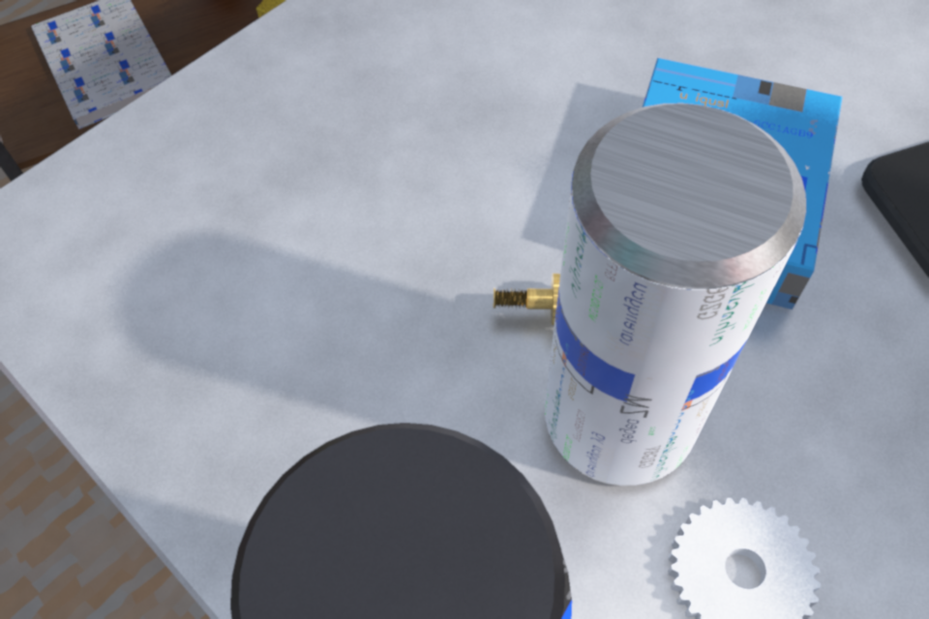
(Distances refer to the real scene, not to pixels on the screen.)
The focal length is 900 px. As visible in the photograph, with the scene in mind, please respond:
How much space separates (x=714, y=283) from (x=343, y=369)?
0.172 meters

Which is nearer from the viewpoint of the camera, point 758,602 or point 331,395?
point 758,602

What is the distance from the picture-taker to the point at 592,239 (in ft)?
0.658

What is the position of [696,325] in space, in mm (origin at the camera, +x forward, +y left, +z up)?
(208, -53, -4)

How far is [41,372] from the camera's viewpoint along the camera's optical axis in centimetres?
33.4

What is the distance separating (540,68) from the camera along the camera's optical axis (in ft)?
1.332

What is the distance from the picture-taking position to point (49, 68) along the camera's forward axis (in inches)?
48.61

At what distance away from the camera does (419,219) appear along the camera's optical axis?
1.199ft

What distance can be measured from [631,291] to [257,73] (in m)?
0.266

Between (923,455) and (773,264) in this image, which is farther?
(923,455)

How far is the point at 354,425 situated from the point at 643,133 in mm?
159

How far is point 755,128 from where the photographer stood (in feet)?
0.690

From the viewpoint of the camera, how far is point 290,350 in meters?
0.336

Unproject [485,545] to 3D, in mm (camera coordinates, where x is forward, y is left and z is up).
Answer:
(161, -4, -42)

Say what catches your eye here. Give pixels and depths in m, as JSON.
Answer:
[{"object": "gear", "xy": [754, 542], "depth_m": 0.288}]

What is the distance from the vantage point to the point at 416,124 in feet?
1.283

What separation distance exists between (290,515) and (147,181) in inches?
10.00

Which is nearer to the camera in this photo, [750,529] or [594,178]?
[594,178]
